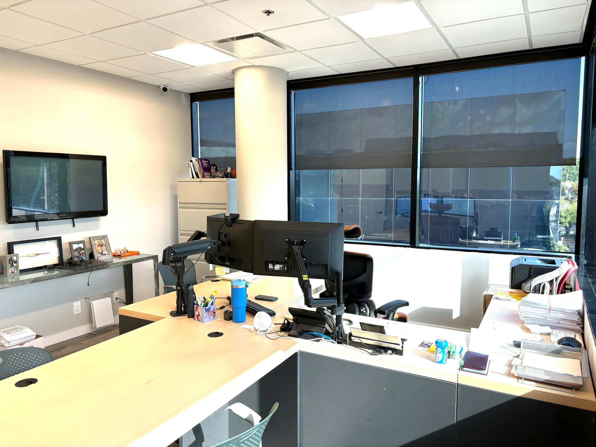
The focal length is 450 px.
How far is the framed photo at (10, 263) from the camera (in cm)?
386.9
